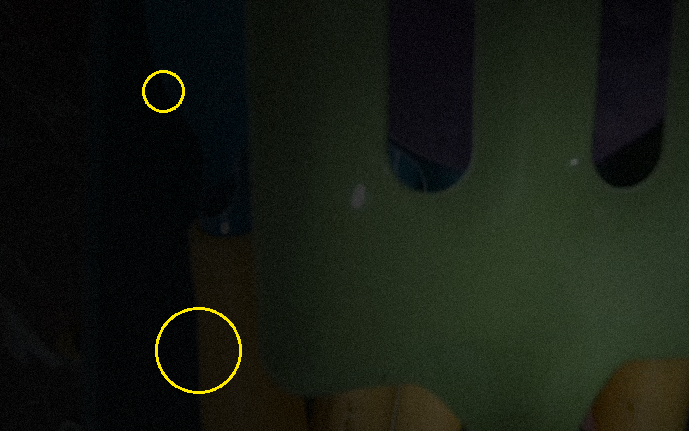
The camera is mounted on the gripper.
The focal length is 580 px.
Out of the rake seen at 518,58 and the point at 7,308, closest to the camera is the rake seen at 518,58.
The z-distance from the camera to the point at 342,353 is 79 mm.
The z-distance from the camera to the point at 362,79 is 71 mm.
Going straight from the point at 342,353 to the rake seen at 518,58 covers 42 mm.
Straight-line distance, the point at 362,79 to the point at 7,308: 292 mm.
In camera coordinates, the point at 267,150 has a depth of 74 mm.
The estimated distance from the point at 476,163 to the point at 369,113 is 14 mm.
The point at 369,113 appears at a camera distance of 72 mm.
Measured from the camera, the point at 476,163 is 72 mm away.
